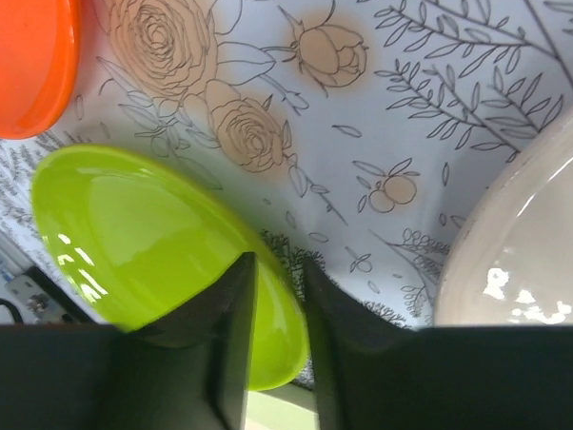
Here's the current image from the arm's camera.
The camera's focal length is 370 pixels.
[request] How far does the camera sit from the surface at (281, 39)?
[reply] Roughly 4.0 in
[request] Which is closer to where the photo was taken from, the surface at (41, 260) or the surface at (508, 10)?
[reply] The surface at (508, 10)
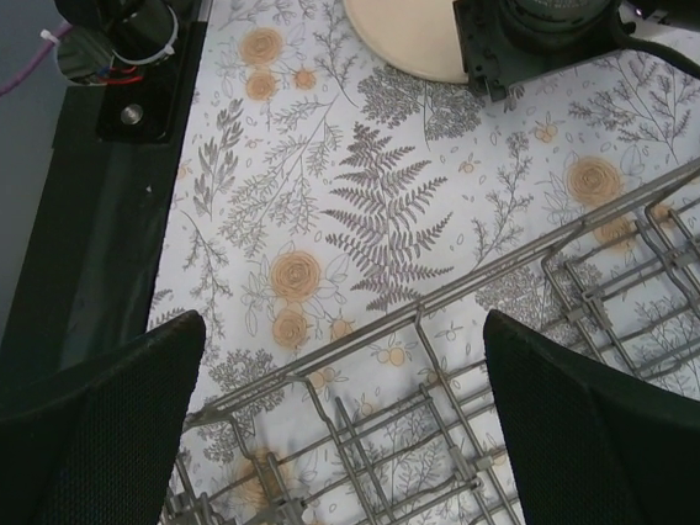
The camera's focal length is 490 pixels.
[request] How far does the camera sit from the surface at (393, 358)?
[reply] Roughly 13.8 in
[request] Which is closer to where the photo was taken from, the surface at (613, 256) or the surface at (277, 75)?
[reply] The surface at (613, 256)
